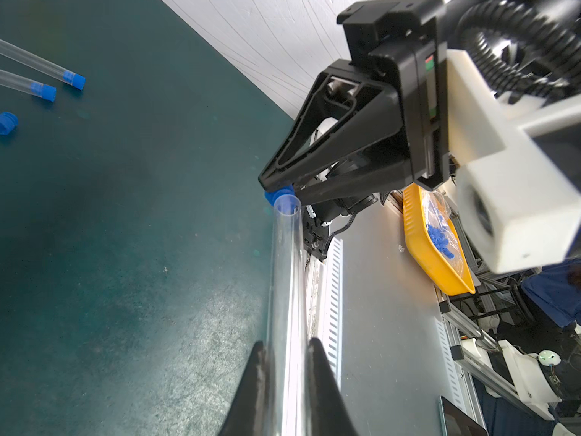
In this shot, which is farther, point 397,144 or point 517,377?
point 517,377

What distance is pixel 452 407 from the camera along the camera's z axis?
1.719ft

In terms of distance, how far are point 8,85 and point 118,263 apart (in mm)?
226

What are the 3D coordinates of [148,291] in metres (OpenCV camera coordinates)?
(-0.153, 0.074, 0.272)

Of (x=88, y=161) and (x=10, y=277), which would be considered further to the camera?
(x=88, y=161)

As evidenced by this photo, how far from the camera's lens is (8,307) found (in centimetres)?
20.1

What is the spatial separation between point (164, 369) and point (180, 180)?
0.728ft

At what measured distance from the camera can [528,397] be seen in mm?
711

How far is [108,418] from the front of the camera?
211mm

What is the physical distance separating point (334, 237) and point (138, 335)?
38.3 cm

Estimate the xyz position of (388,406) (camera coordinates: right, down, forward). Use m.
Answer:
(0.155, 0.282, 0.423)

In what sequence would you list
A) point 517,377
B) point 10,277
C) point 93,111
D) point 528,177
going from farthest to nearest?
1. point 517,377
2. point 93,111
3. point 10,277
4. point 528,177

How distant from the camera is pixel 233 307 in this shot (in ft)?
1.078

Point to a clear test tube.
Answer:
(287, 268)

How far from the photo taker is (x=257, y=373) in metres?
0.077

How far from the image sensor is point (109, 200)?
0.288 meters

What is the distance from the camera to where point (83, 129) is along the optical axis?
30.5 centimetres

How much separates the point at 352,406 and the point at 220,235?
11.69 inches
